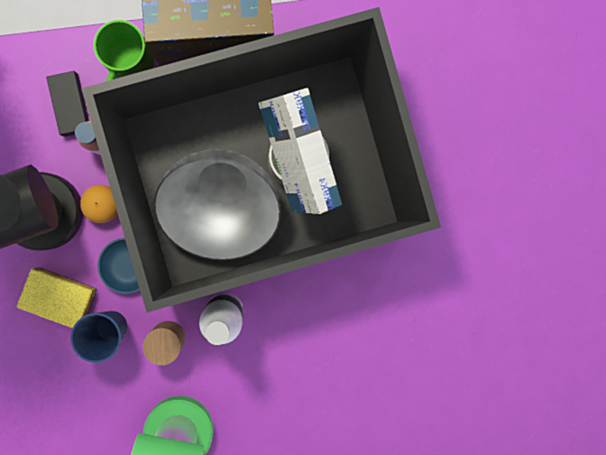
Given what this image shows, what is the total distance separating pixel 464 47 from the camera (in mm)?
1156

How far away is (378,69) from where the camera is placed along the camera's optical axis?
3.204ft

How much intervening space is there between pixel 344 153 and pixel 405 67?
0.565 ft

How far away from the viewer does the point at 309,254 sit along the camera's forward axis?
0.96 m

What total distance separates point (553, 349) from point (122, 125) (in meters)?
0.78

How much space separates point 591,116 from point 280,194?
528 millimetres

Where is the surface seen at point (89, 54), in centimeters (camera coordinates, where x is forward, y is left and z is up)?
(111.5, 33.9, 27.5)

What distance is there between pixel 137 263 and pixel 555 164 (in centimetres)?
69.6

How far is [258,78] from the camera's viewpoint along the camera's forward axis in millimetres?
1097

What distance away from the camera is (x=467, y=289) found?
115.9 centimetres

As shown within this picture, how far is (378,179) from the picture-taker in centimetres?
114.4

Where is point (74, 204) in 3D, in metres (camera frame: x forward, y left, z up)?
(1.080, 0.352, 0.035)

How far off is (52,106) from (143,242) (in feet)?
0.95

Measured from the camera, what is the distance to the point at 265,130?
1.13 meters

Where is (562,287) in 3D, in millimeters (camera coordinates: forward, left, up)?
(1169, -427, -99)

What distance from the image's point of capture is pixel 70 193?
1.08 metres

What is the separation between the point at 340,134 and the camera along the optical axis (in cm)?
114.0

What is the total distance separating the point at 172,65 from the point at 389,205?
0.43m
